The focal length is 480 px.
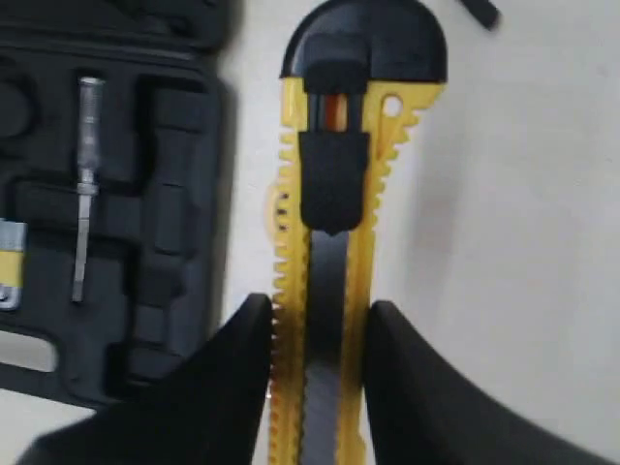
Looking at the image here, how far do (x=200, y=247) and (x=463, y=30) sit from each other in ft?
0.657

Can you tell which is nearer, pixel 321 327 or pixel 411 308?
pixel 321 327

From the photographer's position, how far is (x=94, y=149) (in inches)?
11.36

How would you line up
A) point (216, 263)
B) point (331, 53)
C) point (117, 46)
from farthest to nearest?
point (216, 263)
point (117, 46)
point (331, 53)

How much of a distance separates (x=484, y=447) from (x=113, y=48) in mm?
282

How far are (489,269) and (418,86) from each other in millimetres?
216

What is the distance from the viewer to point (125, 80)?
0.921 feet

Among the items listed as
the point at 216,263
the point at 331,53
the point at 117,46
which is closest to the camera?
the point at 331,53

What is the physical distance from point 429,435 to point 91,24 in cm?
29.0

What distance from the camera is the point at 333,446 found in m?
0.112

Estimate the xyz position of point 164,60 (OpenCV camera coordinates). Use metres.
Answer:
(-0.083, -0.088, 0.275)

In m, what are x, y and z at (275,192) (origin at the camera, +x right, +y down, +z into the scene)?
(-0.021, -0.014, 0.300)

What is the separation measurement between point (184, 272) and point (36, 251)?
0.094 meters

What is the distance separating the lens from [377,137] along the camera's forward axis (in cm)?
10.2

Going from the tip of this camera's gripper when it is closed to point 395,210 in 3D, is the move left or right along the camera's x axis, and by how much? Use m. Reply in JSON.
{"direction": "right", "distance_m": 0.052}

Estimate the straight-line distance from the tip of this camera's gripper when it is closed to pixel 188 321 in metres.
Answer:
0.189

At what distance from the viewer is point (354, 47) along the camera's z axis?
0.319 feet

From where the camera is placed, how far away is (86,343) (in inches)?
11.72

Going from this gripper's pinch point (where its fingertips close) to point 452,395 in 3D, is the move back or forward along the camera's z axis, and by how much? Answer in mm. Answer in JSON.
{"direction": "back", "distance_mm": 45}

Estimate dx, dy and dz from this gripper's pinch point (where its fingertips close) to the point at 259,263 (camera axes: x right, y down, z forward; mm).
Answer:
(-34, -2, 186)

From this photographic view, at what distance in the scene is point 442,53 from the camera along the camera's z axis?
101 millimetres

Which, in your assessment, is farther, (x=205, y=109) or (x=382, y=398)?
(x=205, y=109)

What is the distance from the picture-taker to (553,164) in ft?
0.919

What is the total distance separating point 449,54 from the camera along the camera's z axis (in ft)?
0.923

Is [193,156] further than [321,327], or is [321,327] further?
[193,156]

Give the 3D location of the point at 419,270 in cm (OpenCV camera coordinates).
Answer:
(6.8, 3.5, 29.5)

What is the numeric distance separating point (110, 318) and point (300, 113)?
24.5 centimetres
